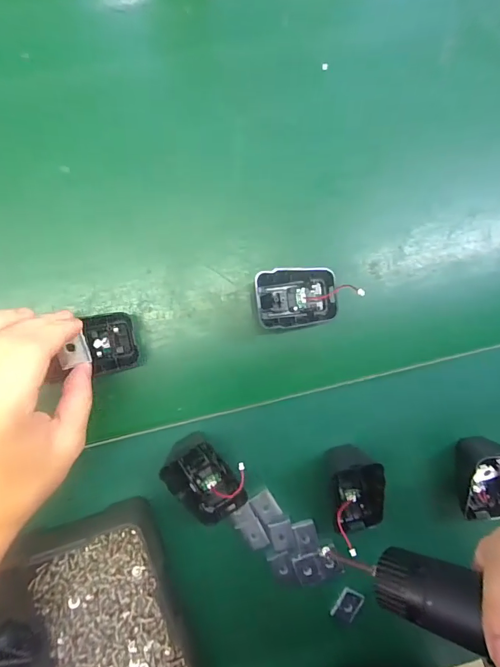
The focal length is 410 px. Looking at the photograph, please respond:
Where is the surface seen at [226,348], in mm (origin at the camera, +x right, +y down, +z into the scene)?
(-20, 13, 348)

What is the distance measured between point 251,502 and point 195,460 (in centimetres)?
6.4

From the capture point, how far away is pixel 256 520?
34.6 centimetres

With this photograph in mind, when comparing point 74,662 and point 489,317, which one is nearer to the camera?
point 74,662

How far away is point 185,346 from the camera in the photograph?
0.344 metres

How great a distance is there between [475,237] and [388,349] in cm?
12.4

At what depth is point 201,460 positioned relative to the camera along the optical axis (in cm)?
33.0

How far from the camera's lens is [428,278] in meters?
0.359

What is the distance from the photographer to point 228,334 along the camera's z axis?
1.141ft

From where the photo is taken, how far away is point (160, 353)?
1.129ft

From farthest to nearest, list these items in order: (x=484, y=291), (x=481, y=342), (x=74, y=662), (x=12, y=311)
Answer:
(x=481, y=342) → (x=484, y=291) → (x=74, y=662) → (x=12, y=311)

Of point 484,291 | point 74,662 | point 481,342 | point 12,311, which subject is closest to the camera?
point 12,311

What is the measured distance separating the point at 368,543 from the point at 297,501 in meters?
0.076

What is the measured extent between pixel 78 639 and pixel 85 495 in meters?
0.110

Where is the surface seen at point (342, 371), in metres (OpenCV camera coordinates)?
(0.085, 0.035, 0.375)

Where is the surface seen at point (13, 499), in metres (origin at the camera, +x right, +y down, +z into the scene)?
(-0.127, 0.090, 0.224)

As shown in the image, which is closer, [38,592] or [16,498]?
[16,498]

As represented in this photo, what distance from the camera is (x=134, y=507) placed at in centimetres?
33.3

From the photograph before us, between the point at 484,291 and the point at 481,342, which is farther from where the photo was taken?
the point at 481,342

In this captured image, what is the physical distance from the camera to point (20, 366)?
225mm

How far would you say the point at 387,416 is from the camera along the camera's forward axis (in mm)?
384

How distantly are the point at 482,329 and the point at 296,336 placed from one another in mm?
200

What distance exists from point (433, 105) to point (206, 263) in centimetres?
26.3
